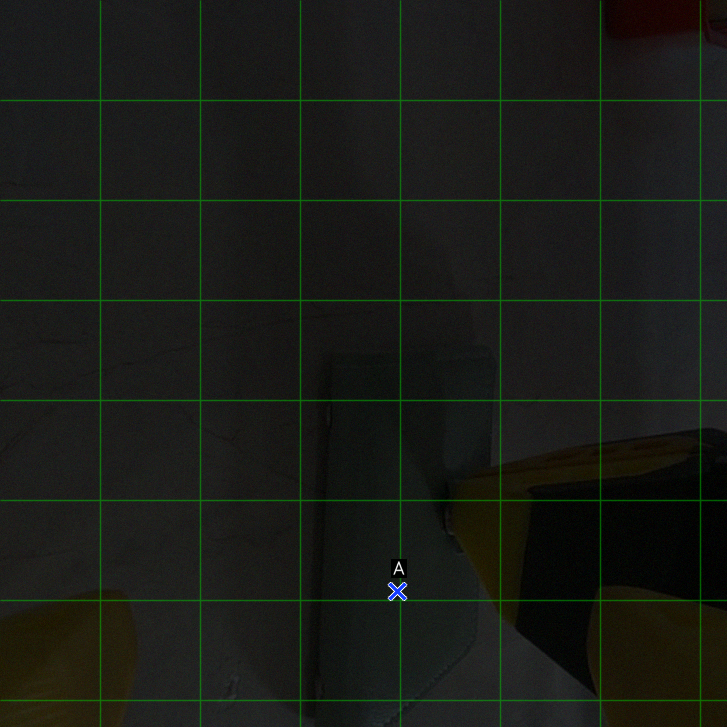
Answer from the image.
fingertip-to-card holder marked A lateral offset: Right 11 millimetres.
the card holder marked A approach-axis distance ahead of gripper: 61 millimetres.
